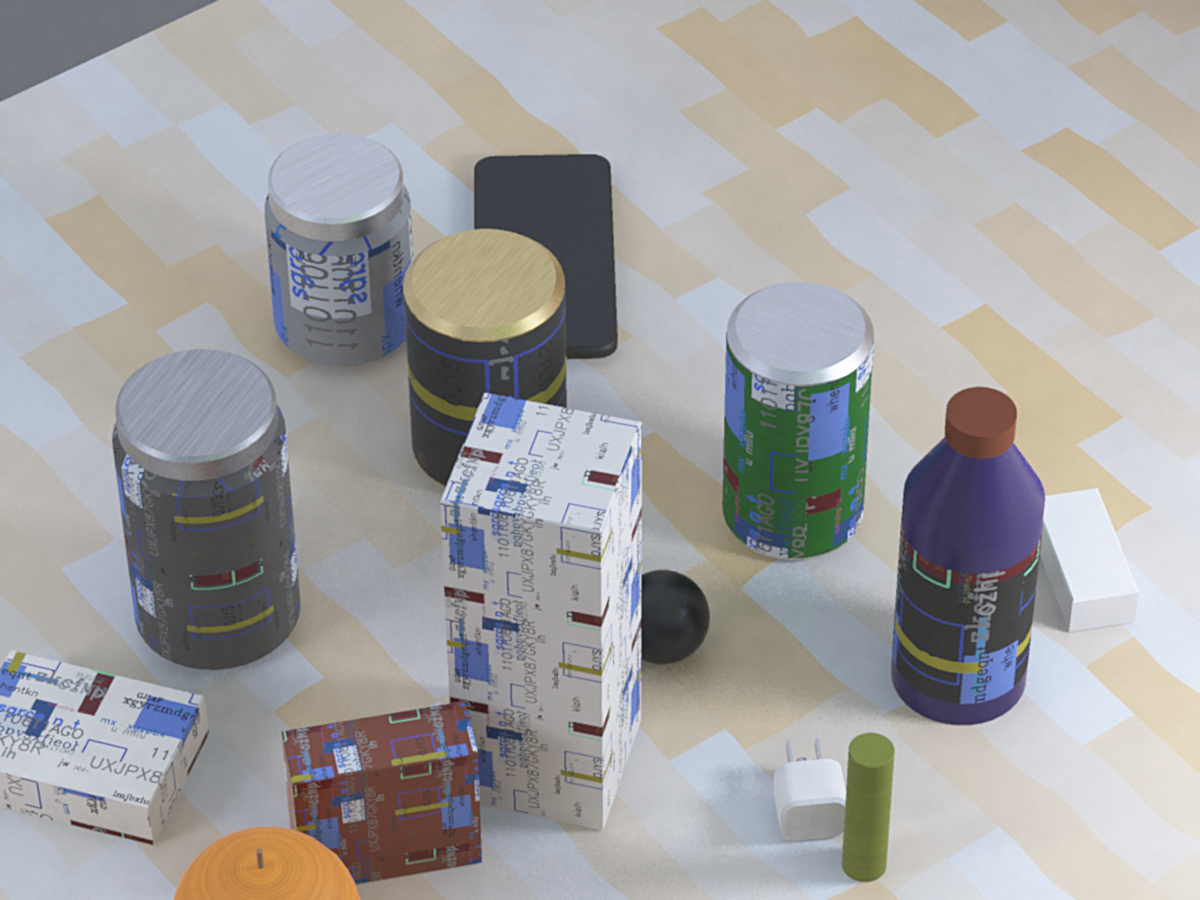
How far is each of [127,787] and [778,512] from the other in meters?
0.33

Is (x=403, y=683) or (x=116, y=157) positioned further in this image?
(x=116, y=157)

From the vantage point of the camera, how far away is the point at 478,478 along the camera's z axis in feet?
5.45

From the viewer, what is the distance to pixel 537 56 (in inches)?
84.34

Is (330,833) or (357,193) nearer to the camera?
(330,833)

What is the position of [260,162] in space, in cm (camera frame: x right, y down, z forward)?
(-17.4, -14.7, 208.5)

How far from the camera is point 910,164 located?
2.08 m

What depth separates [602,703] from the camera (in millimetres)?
1716

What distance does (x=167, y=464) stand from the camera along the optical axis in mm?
1747

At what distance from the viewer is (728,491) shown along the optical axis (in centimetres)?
188.1

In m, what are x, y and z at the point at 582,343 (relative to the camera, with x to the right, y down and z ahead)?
(-0.008, -0.052, 1.979)

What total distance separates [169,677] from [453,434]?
17.4 cm

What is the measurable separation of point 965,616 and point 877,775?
9.8 centimetres

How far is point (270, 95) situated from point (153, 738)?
0.46 m

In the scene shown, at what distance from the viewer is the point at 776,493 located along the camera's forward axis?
1.85m

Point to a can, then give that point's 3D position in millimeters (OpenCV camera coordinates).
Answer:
(796, 419), at (88, -14, 1818)

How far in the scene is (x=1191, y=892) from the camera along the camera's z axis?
5.746ft

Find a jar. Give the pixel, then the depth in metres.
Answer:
(206, 509), 1.761 metres

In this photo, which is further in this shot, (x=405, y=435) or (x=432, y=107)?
(x=432, y=107)
